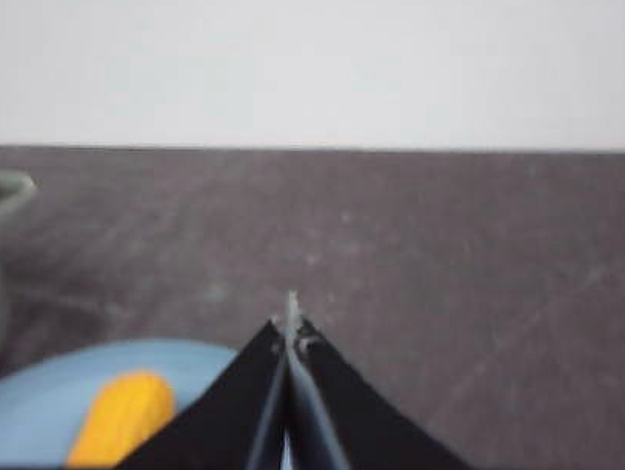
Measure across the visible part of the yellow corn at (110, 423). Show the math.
Physical size ≈ 6.2 cm
Opposite edges: (66, 459), (164, 381)
Size in the image = sqrt((164 - 66)^2 + (459 - 381)^2) = 125 px
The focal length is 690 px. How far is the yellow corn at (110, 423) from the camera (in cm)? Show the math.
Distance from the camera = focal length * physical size / size in the image = 690 * 6.2 / 125 = 34.2 cm
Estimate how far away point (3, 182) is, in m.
0.411
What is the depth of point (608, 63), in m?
0.718
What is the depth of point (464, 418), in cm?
38.0
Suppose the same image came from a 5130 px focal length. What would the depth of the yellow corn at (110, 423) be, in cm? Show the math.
Distance from the camera = focal length * physical size / size in the image = 5130 * 6.2 / 125 = 254.4 cm
